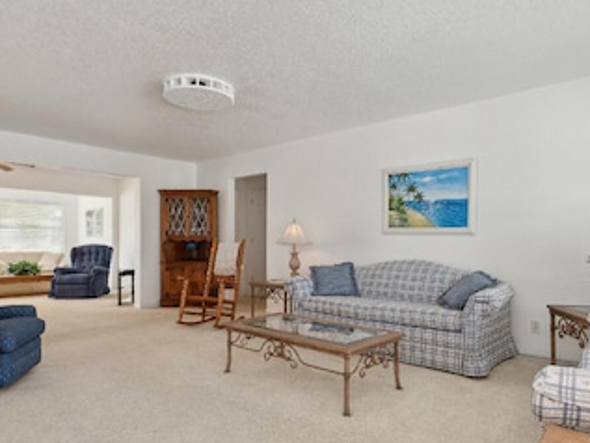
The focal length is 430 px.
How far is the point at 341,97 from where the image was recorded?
4047mm

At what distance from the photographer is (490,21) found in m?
2.62

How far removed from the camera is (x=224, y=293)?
19.1ft

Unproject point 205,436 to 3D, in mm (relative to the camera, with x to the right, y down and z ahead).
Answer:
(-458, 1140, 2206)

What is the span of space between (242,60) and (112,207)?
7.10 metres

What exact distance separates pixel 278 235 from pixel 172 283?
77.9 inches

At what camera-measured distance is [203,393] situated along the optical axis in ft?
9.36

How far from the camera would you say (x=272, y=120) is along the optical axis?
4.79 metres

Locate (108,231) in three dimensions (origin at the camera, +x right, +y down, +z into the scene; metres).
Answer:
(-3.92, 0.29, 9.49)

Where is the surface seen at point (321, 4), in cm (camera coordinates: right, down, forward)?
(16, -118, 248)

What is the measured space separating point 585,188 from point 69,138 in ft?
18.7

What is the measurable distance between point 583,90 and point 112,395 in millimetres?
4271

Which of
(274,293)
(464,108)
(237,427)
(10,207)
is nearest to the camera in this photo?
(237,427)

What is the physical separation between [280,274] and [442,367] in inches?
120

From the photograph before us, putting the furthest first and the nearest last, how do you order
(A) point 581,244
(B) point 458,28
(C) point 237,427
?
(A) point 581,244
(B) point 458,28
(C) point 237,427

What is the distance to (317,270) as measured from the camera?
15.2 ft

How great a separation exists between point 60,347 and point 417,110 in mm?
4255

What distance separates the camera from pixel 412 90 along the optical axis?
151 inches

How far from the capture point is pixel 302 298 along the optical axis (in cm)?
439

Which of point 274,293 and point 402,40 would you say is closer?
point 402,40

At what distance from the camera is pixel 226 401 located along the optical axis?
8.87ft

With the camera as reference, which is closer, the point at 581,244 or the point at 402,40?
the point at 402,40

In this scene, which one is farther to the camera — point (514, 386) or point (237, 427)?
point (514, 386)
